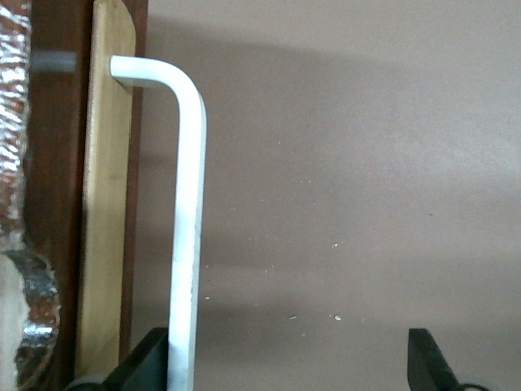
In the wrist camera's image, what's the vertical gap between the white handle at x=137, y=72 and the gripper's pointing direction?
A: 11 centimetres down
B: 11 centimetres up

B

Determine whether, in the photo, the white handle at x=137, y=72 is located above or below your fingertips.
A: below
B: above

B

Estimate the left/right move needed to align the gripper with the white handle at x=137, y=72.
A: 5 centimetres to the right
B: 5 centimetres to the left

B

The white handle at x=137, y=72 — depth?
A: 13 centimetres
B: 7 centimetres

A

